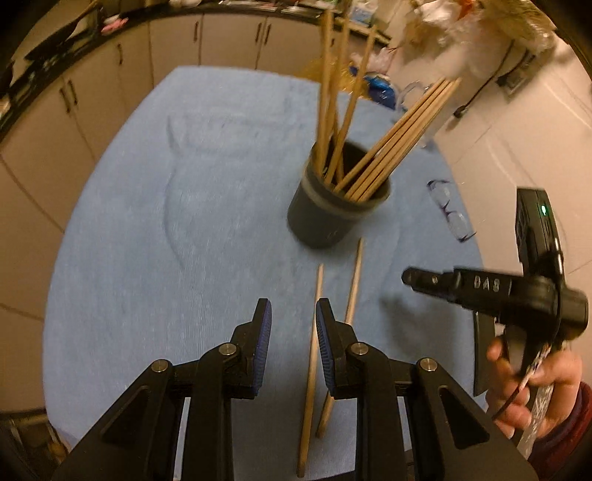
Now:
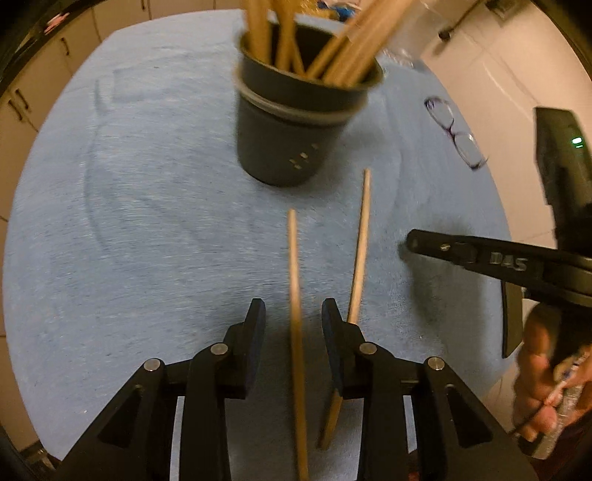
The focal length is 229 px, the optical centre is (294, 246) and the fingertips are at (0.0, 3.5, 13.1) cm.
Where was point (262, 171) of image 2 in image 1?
[305, 236]
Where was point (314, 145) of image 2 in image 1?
[340, 228]
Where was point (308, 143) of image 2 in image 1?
[337, 226]
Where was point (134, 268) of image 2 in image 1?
[202, 287]
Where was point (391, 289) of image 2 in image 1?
[376, 330]
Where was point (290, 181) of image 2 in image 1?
[322, 245]
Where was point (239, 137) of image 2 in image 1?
[293, 211]
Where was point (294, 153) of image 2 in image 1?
[327, 230]
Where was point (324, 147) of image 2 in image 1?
[346, 229]
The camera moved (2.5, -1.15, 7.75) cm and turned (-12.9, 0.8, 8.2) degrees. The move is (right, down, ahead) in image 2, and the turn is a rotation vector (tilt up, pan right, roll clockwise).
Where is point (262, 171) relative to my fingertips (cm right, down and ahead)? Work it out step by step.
Match in image 1: (305, 236)
Lens distortion: small
Corrected for the turn = (305, 236) rotated by (12.9, -0.8, -8.2) degrees = (297, 182)
Parallax in x = 297 − 262 = 35 px
Pixels from centre = 297 − 294 = 3 px
Depth = (focal length × move right − pixels from centre × move ahead) / parallax = (229 × 2.5 − 3 × 7.75) / 35 = (572.5 − 23.25) / 35 = 549.25 / 35 = 15.7 cm
Right of the camera ≈ -2.3 cm
Down from the camera ≈ -5.4 cm
From the fingertips = (right, down, depth) − fingertips = (-2.3, -5.4, 15.7) − (0.0, 3.5, 13.1) = (-2.3, -8.9, 2.6) cm
If I closed now, would that point be between the fingertips? no
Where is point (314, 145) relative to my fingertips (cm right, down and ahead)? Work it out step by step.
Match in image 1: (340, 228)
Lens distortion: too large to triangulate
Depth by eye ≈ 12.1 cm
Right of the camera ≈ 1.2 cm
Down from the camera ≈ -5.8 cm
From the fingertips = (right, down, depth) − fingertips = (1.2, -5.8, 12.1) − (0.0, 3.5, 13.1) = (1.2, -9.3, -1.0) cm
If I closed now, would that point be between the fingertips? no
